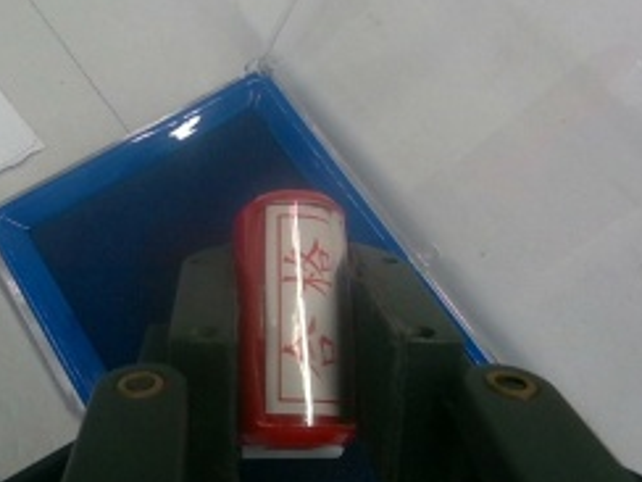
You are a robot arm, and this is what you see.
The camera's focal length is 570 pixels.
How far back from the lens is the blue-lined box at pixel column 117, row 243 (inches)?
About 5.2 inches.
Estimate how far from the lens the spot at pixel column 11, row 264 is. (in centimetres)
About 12.4 centimetres.
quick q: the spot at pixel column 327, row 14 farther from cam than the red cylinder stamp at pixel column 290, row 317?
Yes.
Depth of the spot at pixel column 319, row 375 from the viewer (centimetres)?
About 8.8 centimetres.
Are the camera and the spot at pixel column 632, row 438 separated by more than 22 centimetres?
No.
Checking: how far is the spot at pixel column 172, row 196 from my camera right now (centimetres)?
About 13.9 centimetres.
